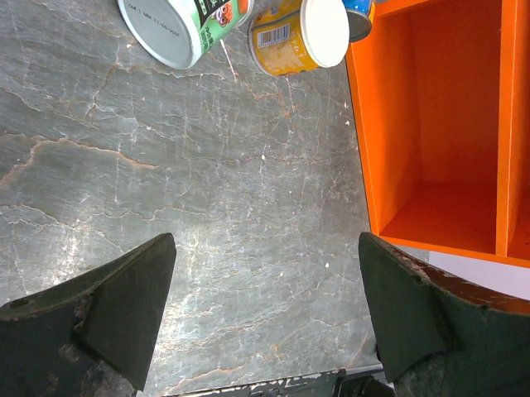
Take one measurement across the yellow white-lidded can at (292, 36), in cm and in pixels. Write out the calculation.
Real span: about 9.4 cm
Edge pixels: (249, 44), (348, 26)
Span in pixels = sqrt((348 - 249)^2 + (44 - 26)^2) = 101 px
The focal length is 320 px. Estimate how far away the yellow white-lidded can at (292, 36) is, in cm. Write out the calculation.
Depth = focal length * real span / span in pixels = 320 * 9.4 / 101 = 29.8 cm
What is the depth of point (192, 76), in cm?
27.1
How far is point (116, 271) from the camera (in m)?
0.099
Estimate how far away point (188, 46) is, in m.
0.211
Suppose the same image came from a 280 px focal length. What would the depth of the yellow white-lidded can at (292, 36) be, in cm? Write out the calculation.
Depth = focal length * real span / span in pixels = 280 * 9.4 / 101 = 26.1 cm
